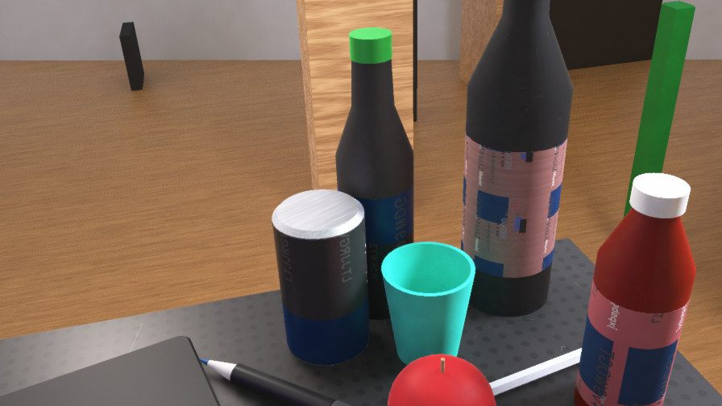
[INFO] the surface at (400, 192) vs the bottle @ (638, 300) farther: The surface at (400, 192)
[INFO] the surface at (401, 358) camera depth: 0.51 m
[INFO] the surface at (214, 163) minus the cup @ (427, 312) depth: 2.25 m
[INFO] farther item, the surface at (678, 152) vs the can @ (323, 275): The surface at (678, 152)
[INFO] the surface at (271, 267) camera range: 2.06 m
[INFO] the surface at (629, 147) camera distance: 2.69 m
[INFO] the surface at (567, 166) distance to camera: 2.56 m
